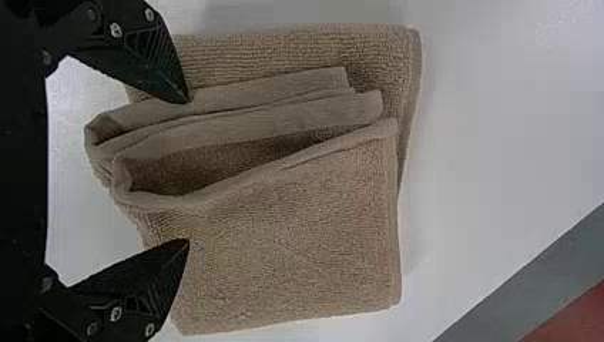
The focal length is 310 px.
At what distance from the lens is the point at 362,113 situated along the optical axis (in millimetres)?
189

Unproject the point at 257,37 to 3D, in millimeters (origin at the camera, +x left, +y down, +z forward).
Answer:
(29, -78, 183)

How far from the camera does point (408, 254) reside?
10.81 inches

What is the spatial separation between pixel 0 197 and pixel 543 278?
6.188ft

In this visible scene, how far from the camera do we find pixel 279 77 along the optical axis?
0.608ft

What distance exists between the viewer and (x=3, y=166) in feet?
0.292

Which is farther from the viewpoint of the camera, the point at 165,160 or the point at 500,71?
the point at 500,71

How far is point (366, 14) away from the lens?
0.192 m

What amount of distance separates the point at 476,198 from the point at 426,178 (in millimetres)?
50

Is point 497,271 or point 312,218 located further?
point 497,271

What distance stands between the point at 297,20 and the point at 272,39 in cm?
2.1

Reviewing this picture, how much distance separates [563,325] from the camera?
1.621 metres

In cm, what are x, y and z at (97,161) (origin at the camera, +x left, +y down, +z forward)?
(12.1, -0.5, 17.8)

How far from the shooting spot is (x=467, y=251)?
0.276m

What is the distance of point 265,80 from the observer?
0.184 metres

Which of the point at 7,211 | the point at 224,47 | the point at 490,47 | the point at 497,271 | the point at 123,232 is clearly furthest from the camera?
the point at 497,271

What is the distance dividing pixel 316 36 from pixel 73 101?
165 mm

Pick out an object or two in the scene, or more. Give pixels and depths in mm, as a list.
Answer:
- towel [299,241]: 216 mm
